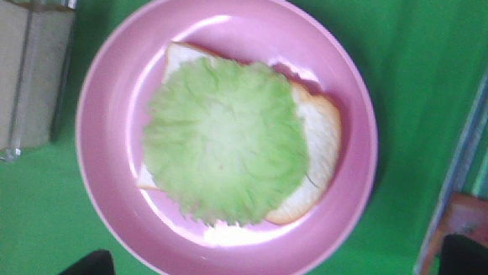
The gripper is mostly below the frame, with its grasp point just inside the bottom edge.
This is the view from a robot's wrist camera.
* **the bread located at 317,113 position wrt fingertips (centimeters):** 3 right / 1 up / 16 forward
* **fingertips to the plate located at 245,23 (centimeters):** 20
